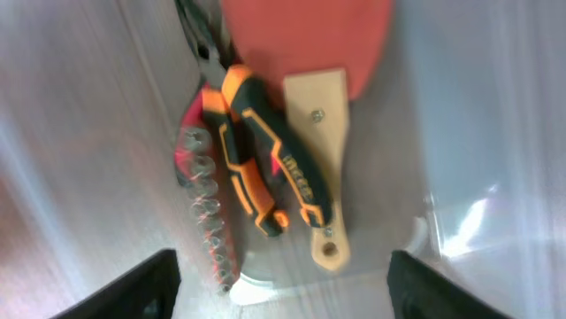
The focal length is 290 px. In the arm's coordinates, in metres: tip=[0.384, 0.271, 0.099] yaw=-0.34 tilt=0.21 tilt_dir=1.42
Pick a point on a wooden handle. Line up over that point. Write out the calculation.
Wooden handle: pixel (315, 89)
Spot straight below the gripper: (287, 179)
Gap right in the picture: about 0.016 m
Gap up in the picture: about 0.058 m
Picture right, in the arm's axes = (cos(yaw), sin(yaw)) = (cos(-0.34), sin(-0.34)) = (0.943, -0.333)
Picture up, in the arm's axes = (-sin(yaw), cos(yaw)) = (0.333, 0.943)
Move = gap right * picture right + gap up * picture up = 0.016 * (0.943, -0.333) + 0.058 * (0.333, 0.943) = (0.034, 0.049) m
Target = tip + move = (0.384, 0.271) + (0.034, 0.049) = (0.418, 0.320) m
Distance to move = sqrt(0.034^2 + 0.049^2) = 0.060 m
Lined up to begin with (within 0.02 m)? 0.060 >= 0.02, so no
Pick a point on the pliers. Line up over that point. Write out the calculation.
Pliers: pixel (239, 114)
Spot straight below the gripper: (287, 179)
Gap right in the picture: about -0.028 m
Gap up in the picture: about 0.043 m
Picture right, in the arm's axes = (cos(yaw), sin(yaw)) = (cos(-0.34), sin(-0.34)) = (0.943, -0.333)
Picture up, in the arm's axes = (-sin(yaw), cos(yaw)) = (0.333, 0.943)
Move = gap right * picture right + gap up * picture up = -0.028 * (0.943, -0.333) + 0.043 * (0.333, 0.943) = (-0.012, 0.050) m
Target = tip + move = (0.384, 0.271) + (-0.012, 0.050) = (0.372, 0.321) m
Distance to move = sqrt((-0.012)^2 + 0.050^2) = 0.051 m
Lined up to begin with (within 0.02 m)? 0.051 >= 0.02, so no
